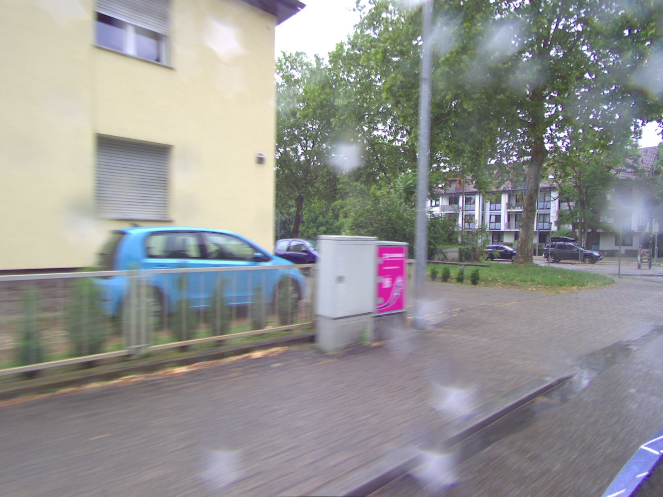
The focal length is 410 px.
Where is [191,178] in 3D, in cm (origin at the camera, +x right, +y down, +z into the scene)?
(-296, -143, 860)

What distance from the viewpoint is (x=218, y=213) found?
29.7ft

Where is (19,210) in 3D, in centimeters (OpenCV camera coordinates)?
(-512, -61, 664)

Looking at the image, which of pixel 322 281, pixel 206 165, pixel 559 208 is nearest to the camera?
pixel 322 281

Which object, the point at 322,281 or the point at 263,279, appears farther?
the point at 263,279

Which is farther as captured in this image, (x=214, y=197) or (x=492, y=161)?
(x=492, y=161)

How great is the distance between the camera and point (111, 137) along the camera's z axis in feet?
25.4

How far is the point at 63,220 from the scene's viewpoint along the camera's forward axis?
7.05m

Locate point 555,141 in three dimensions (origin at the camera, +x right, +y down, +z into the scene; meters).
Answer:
(11.42, -5.29, 21.20)

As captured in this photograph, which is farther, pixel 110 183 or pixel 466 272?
pixel 466 272

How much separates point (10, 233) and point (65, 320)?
160cm

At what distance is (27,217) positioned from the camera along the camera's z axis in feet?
22.0

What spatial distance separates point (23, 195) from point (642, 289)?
15.3m

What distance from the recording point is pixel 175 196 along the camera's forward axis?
837cm

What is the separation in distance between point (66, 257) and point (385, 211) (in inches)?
553

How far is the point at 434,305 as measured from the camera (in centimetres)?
838

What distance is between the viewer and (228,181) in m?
9.21

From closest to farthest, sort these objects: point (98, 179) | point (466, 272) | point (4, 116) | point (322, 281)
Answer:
point (322, 281)
point (4, 116)
point (98, 179)
point (466, 272)

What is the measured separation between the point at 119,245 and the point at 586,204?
5244cm

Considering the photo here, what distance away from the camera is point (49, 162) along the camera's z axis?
6.88 meters

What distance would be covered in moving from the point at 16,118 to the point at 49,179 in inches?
40.1

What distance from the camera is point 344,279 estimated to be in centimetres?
509

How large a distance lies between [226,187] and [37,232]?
3.65m
